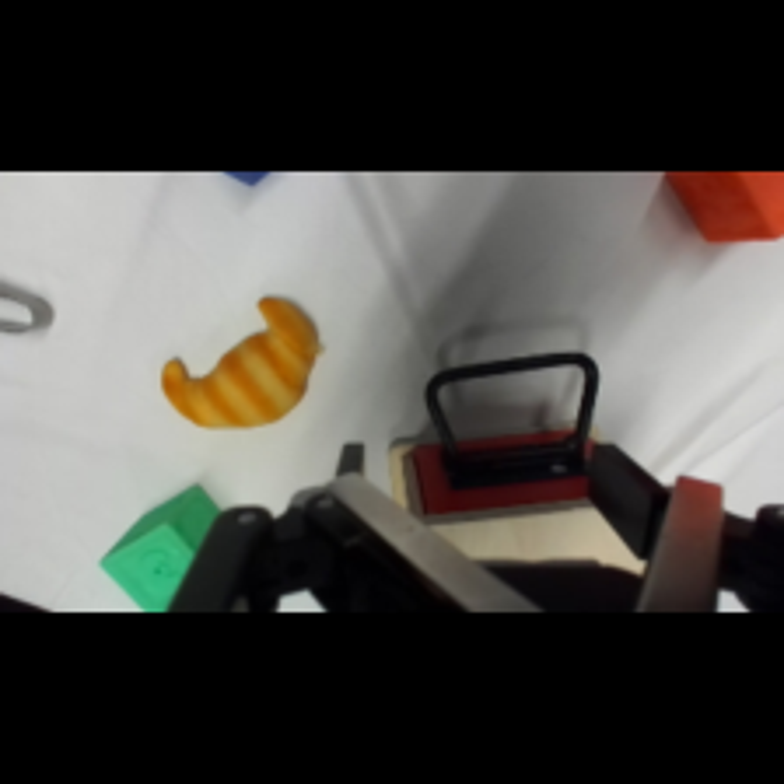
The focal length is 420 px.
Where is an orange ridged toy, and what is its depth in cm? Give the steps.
Location: (267, 372)
Edge pixels: (186, 418), (313, 331)
Size in the image = √((313 − 186)² + (418 − 331)²) = 154 px
Actual size ≈ 10.5 cm
Distance from the camera = focal length × actual size / size in the image = 420 × 10.5 / 154 = 28.6 cm
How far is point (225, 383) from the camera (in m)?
0.27
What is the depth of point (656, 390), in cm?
30.8
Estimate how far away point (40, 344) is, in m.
0.29
